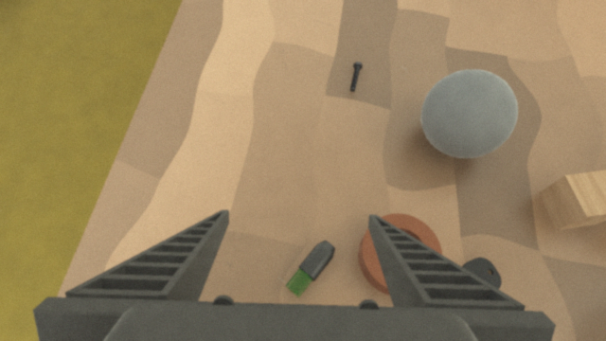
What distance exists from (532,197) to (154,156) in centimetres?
30.3

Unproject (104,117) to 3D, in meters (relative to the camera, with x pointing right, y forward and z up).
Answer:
(-0.592, 1.049, 0.157)

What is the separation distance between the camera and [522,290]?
0.799 feet

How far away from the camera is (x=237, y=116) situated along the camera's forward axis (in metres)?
0.306

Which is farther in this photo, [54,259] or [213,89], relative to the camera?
[54,259]

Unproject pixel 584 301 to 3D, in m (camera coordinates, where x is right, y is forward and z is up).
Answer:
(0.193, 0.240, -0.090)

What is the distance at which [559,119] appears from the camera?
30.8cm

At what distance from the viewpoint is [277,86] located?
1.055 ft

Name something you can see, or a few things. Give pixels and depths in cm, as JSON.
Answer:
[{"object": "key", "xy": [482, 271], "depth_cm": 24.6}, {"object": "plug", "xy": [311, 267], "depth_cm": 23.8}, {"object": "bolt", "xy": [355, 75], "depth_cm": 32.1}, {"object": "ball", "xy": [469, 114], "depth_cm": 23.8}, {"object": "block", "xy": [577, 200], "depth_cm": 24.1}]

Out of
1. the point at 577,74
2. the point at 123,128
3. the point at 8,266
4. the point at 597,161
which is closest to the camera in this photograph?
the point at 597,161

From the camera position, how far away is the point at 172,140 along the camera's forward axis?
0.968 feet

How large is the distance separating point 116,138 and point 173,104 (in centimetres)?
82.3

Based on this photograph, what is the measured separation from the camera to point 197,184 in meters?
0.277

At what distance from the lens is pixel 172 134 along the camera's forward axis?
0.298m

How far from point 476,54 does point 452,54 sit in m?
0.024

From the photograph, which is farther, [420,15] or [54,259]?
[54,259]

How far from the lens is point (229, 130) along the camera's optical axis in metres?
0.300

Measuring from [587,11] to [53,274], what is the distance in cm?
110.0
